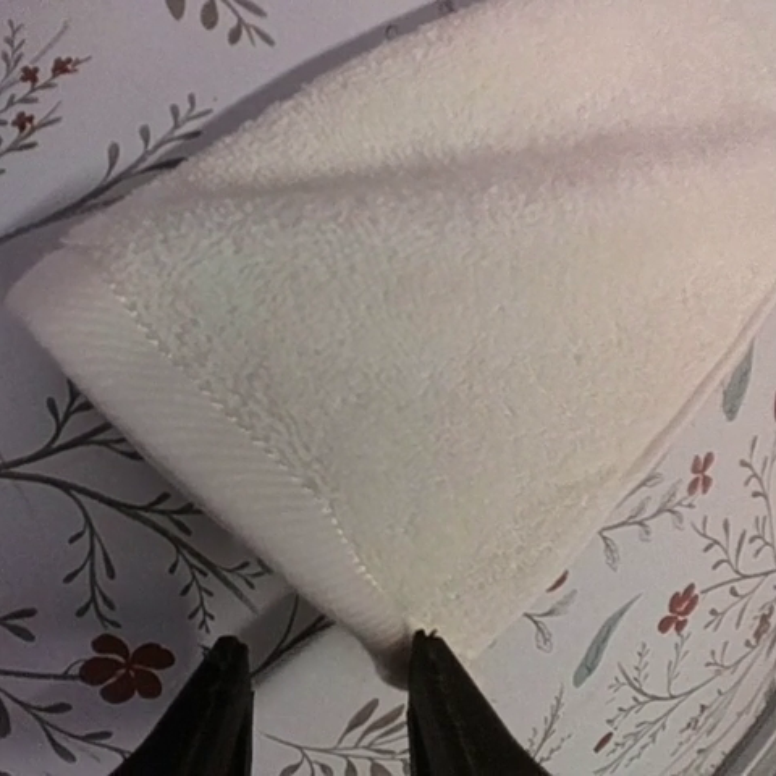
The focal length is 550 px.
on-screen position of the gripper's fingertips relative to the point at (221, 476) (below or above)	Below
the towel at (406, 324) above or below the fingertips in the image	Above
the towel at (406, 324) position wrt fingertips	Right by 1 inch, up by 2 inches and forward by 1 inch
